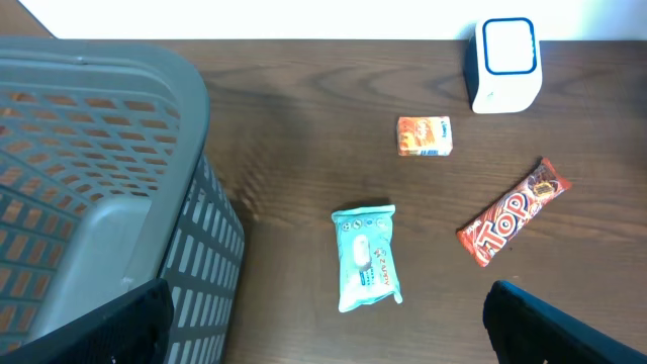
Left or right: which way must the jaws travel to line up with the wipes pack?
Right
The orange box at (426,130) closer than 20 centimetres to the fingertips? (Y/N)
N
How far forward is the wipes pack, measured from the fingertips along where the gripper points? A rough figure will do. Write numbers in words.
Twenty-three centimetres
